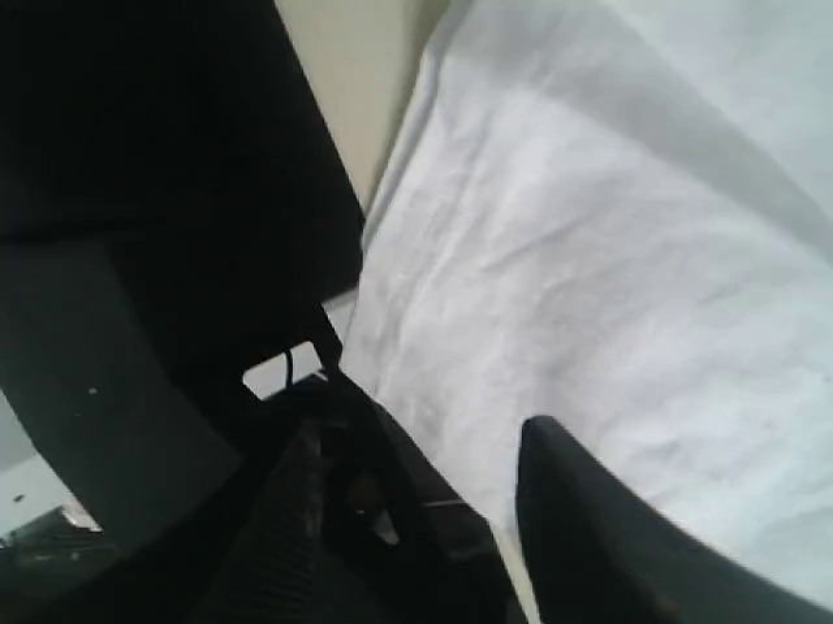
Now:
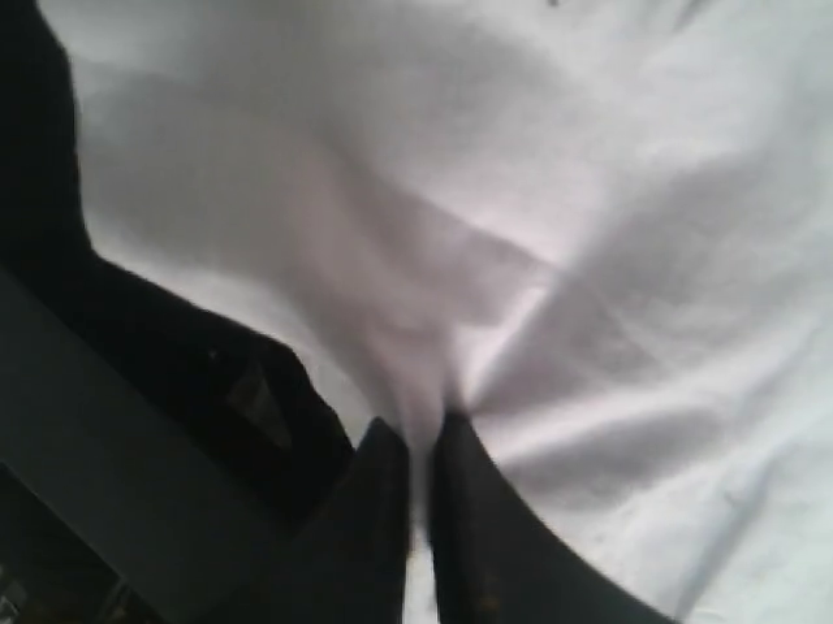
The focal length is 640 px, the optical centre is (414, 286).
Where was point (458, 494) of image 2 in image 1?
on the gripper
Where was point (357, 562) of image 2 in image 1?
on the gripper
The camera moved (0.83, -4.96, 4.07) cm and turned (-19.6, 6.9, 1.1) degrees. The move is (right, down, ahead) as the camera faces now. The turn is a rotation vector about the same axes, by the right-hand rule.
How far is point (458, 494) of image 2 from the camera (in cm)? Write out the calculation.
Same point in image 1: it moves with the camera, so can't triangulate
Depth ≈ 8.8 cm
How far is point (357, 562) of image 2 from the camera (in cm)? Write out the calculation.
Same point in image 1: it moves with the camera, so can't triangulate
Depth ≈ 7.2 cm
